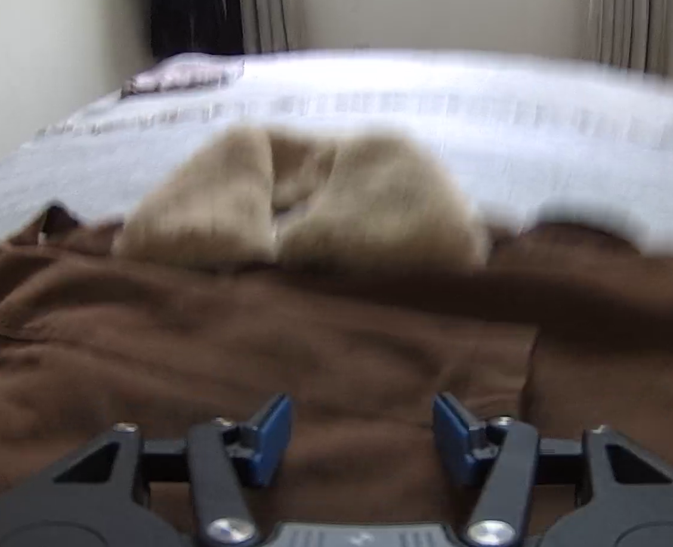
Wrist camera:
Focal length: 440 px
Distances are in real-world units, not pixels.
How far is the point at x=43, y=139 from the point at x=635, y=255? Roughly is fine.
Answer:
It comes to 111 centimeters.
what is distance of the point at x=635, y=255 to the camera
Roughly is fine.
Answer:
The point at x=635, y=255 sits about 22 centimeters away.
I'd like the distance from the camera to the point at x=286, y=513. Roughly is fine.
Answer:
Roughly 14 centimeters from the viewpoint.
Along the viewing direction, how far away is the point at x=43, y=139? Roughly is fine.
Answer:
About 84 centimeters from the camera.
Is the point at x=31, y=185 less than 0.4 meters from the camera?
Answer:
No.
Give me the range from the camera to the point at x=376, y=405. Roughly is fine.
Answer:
Maybe 19 centimeters.
